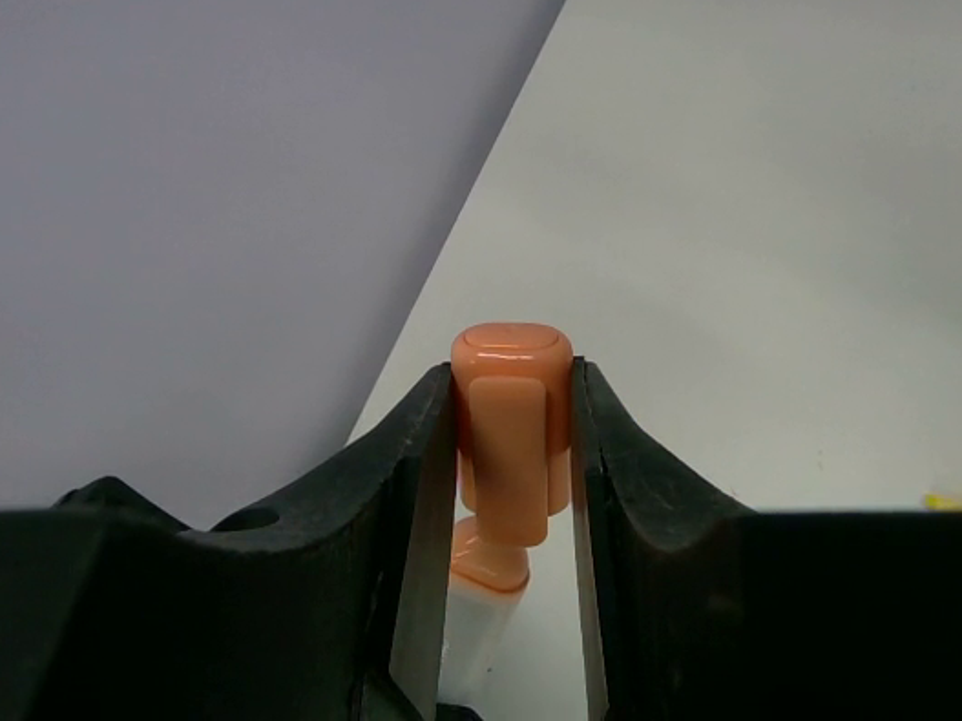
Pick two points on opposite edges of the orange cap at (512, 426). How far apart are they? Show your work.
Actual size ≈ 4.7 cm
Edge pixels: (512, 323), (512, 544)
Size in pixels = 544 − 323 = 221 px
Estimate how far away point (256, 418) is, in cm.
59.7
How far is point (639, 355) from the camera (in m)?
0.45
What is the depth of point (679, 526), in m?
0.07
